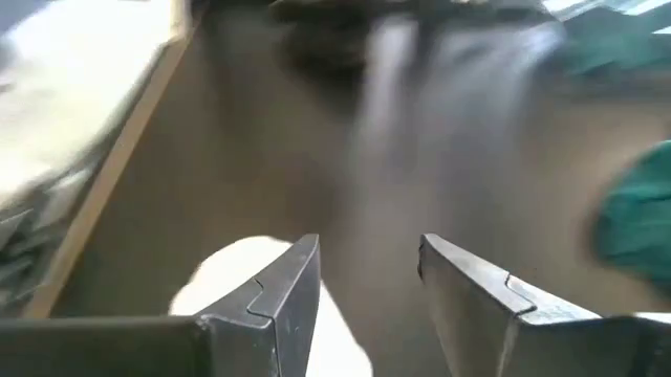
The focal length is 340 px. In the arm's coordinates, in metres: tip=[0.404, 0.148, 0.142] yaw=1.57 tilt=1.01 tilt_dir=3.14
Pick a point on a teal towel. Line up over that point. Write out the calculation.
Teal towel: at (632, 240)
Going straight down, the gripper lands at: (358, 349)
Gap right in the image ≈ 0.212 m
Gap up in the image ≈ 0.074 m
Image right, in the arm's axes = (cos(yaw), sin(yaw)) = (cos(1.57), sin(1.57)) = (0.001, 1.000)
Image up, in the arm's axes = (-sin(yaw), cos(yaw)) = (-1.000, 0.001)
Move = gap right × image right + gap up × image up = 0.212 × (0.001, 1.000) + 0.074 × (-1.000, 0.001) = (-0.074, 0.212) m
New position = tip + move = (0.404, 0.148) + (-0.074, 0.212) = (0.330, 0.360) m
Length of the move = √((-0.074)² + 0.212²) = 0.225 m
Lined up before the move (within 0.02 m)? 0.225 ≥ 0.02, so no
